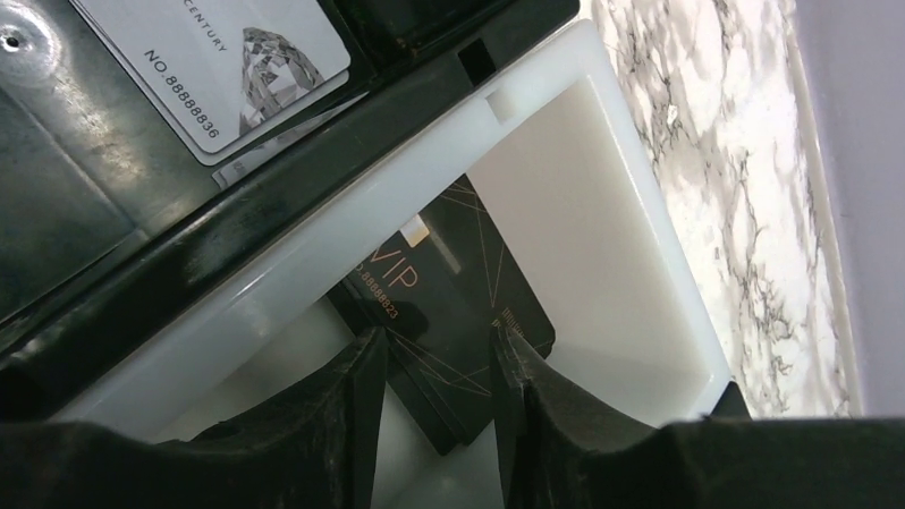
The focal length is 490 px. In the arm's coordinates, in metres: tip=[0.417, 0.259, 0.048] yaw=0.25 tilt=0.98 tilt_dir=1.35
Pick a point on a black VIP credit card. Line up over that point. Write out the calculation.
Black VIP credit card: at (439, 288)
Spot straight below the gripper: (414, 329)
Gap right in the image ≈ 0.010 m
Gap up in the image ≈ 0.014 m
Image right, in the arm's axes = (cos(yaw), sin(yaw)) = (cos(0.25), sin(0.25)) = (0.969, 0.247)
Image up, in the arm's axes = (-sin(yaw), cos(yaw)) = (-0.247, 0.969)
Move = gap right * image right + gap up * image up = 0.010 * (0.969, 0.247) + 0.014 * (-0.247, 0.969) = (0.006, 0.016) m
New position = tip + move = (0.417, 0.259) + (0.006, 0.016) = (0.423, 0.275) m
Length of the move = sqrt(0.006^2 + 0.016^2) = 0.017 m
Lined up before moving (within 0.02 m)? 0.017 < 0.02, so yes
